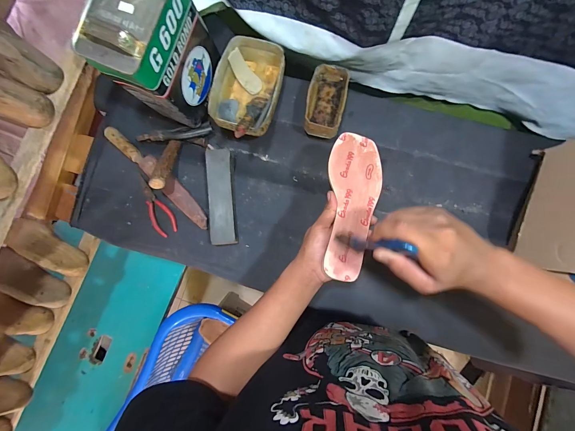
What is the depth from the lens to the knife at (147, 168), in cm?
59.8
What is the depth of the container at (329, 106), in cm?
57.6
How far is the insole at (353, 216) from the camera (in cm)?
43.5
